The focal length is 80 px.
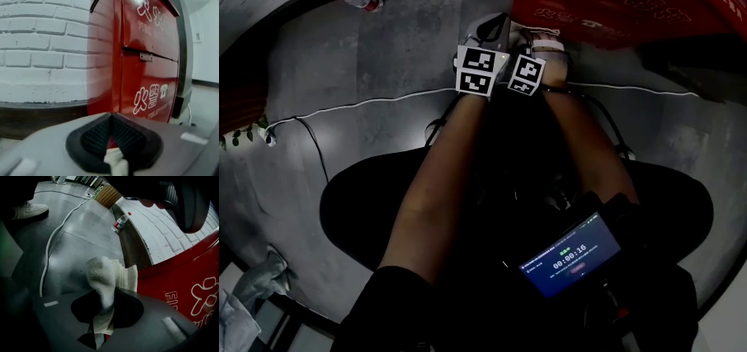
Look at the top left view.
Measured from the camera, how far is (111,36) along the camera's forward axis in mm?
103

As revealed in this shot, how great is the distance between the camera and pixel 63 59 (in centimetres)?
25.8

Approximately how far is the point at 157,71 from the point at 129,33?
0.372 ft

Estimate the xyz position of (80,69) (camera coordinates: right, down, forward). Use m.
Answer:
(-0.117, -0.071, 0.299)

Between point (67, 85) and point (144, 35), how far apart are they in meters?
0.299

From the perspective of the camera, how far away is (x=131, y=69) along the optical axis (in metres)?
0.127

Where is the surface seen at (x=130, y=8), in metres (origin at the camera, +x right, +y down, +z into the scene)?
(0.037, -0.132, 0.093)

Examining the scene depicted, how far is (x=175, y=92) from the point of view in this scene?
0.911ft

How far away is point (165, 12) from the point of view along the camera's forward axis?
14.9 cm

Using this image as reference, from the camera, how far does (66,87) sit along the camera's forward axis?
11.40 inches

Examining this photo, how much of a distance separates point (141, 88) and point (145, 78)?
2.1 centimetres

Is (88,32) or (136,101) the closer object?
(136,101)

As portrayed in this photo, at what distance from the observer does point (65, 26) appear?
0.727 feet

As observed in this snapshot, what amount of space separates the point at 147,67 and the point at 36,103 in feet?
1.232

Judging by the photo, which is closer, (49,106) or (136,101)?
(136,101)

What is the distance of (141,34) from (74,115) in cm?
34.0

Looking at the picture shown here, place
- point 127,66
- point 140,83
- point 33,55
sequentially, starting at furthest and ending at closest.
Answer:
1. point 33,55
2. point 140,83
3. point 127,66

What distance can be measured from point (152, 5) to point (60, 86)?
384 mm

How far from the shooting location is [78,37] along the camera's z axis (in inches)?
10.15

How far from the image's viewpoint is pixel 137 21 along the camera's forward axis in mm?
105

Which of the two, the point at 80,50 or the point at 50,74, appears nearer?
the point at 50,74

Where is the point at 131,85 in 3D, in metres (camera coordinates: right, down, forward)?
(0.038, -0.004, 0.135)

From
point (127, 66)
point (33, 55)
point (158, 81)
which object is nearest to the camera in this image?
point (127, 66)
